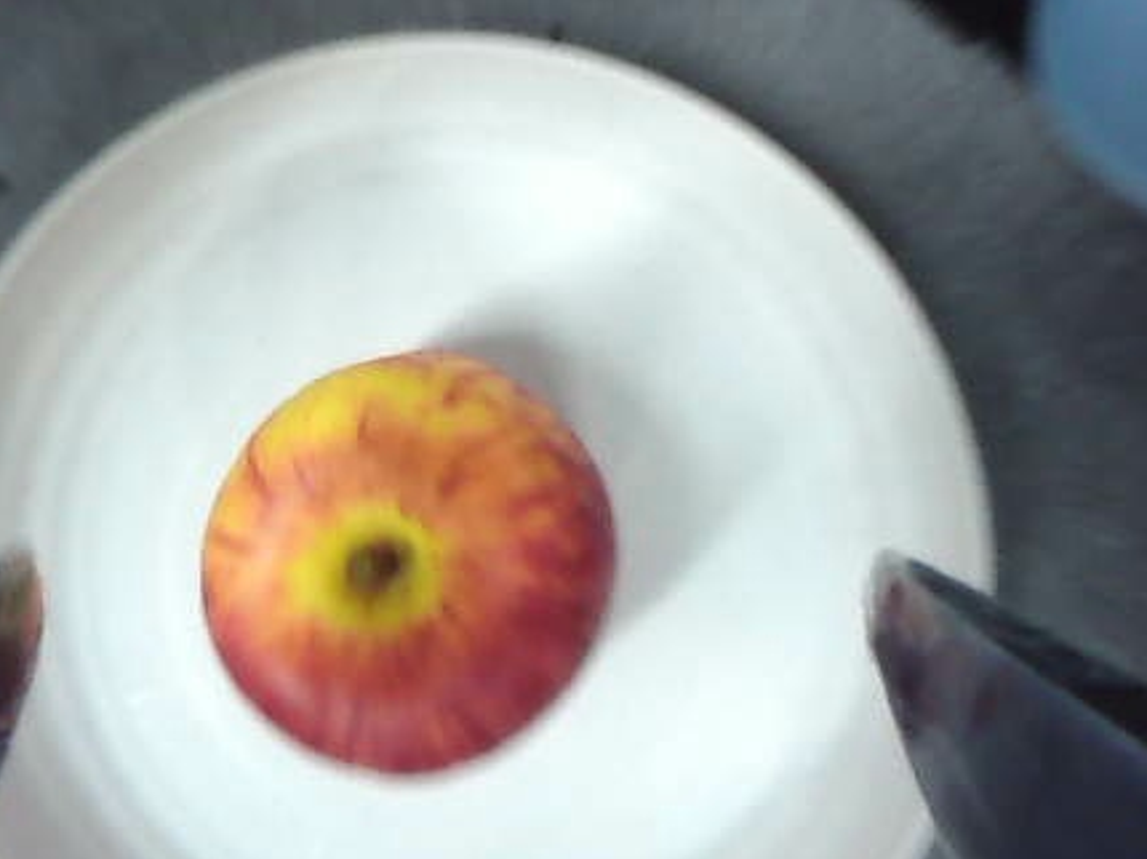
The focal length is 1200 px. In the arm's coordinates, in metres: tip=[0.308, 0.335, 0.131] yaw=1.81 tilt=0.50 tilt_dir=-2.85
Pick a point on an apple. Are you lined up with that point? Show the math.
Apple: pixel (409, 556)
Going straight down, the gripper lands at: (469, 569)
Offset right in the image ≈ -0.009 m
Offset up in the image ≈ 0.002 m
Image right, in the arm's axes = (cos(yaw), sin(yaw)) = (cos(1.81), sin(1.81)) = (-0.237, 0.972)
Image up, in the arm's axes = (-sin(yaw), cos(yaw)) = (-0.972, -0.237)
Move = offset right × image right + offset up × image up = -0.009 × (-0.237, 0.972) + 0.002 × (-0.972, -0.237) = (0.000, -0.009) m
Target = tip + move = (0.308, 0.335) + (0.000, -0.009) = (0.308, 0.326) m
Distance to move = √(0.000² + (-0.009)²) = 0.009 m
Lined up (within 0.02 m)? 0.009 < 0.02, so yes
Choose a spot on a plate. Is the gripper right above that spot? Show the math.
Plate: pixel (524, 204)
Going straight down, the gripper lands at: (469, 569)
Offset right in the image ≈ 0.009 m
Offset up in the image ≈ 0.071 m
Image right, in the arm's axes = (cos(yaw), sin(yaw)) = (cos(1.81), sin(1.81)) = (-0.237, 0.972)
Image up, in the arm's axes = (-sin(yaw), cos(yaw)) = (-0.972, -0.237)
Move = offset right × image right + offset up × image up = 0.009 × (-0.237, 0.972) + 0.071 × (-0.972, -0.237) = (-0.071, -0.008) m
Target = tip + move = (0.308, 0.335) + (-0.071, -0.008) = (0.237, 0.327) m
Distance to move = √((-0.071)² + (-0.008)²) = 0.071 m
Lined up (within 0.02 m)? 0.071 ≥ 0.02, so no
